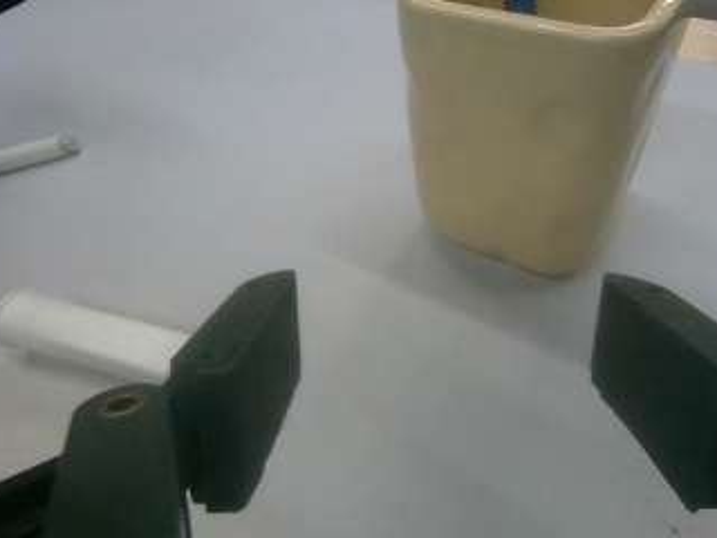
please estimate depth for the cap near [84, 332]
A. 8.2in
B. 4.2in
A. 8.2in
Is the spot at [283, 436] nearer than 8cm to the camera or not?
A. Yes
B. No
B. No
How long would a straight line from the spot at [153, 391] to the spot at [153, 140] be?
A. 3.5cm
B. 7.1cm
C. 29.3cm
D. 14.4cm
C. 29.3cm
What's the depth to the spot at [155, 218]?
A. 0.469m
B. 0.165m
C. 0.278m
C. 0.278m
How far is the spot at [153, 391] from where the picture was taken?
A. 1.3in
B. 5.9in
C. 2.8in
C. 2.8in
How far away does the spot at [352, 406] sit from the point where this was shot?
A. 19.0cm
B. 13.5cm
A. 19.0cm
